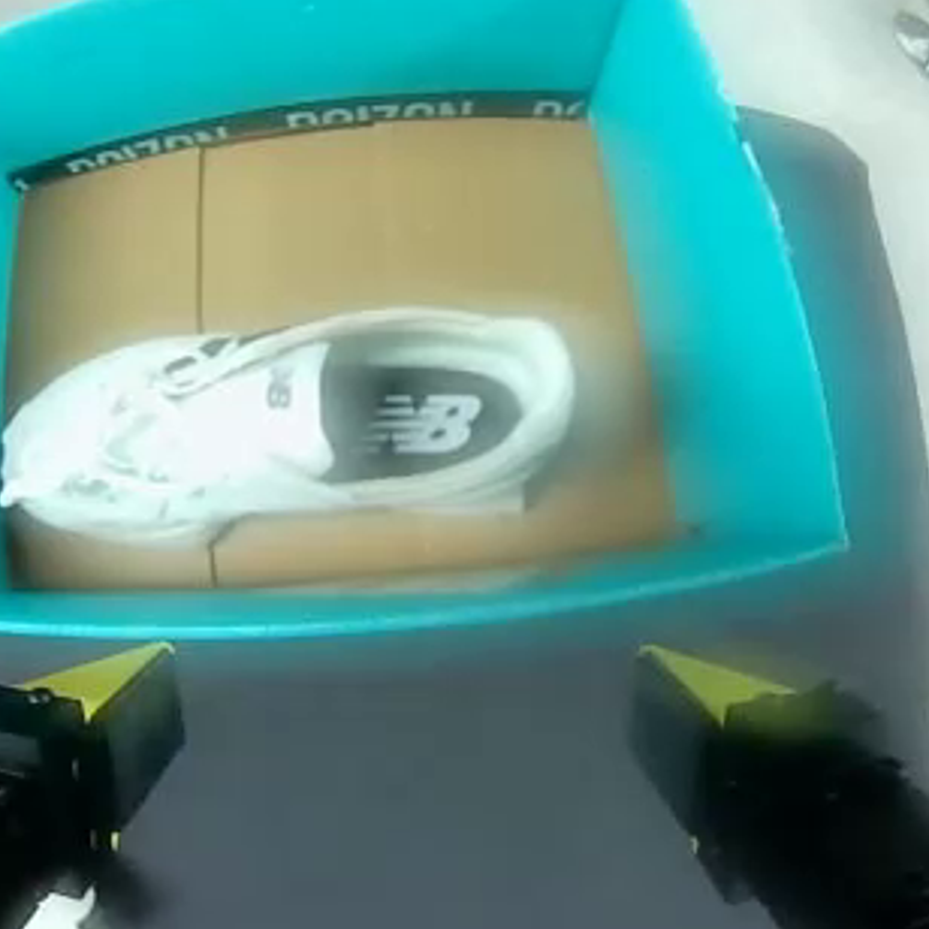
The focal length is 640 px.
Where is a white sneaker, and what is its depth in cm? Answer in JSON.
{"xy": [170, 441], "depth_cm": 24.9}
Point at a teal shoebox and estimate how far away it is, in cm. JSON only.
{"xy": [526, 25], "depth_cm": 28.6}
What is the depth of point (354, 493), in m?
0.24
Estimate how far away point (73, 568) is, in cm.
32.6
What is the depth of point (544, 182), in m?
0.36
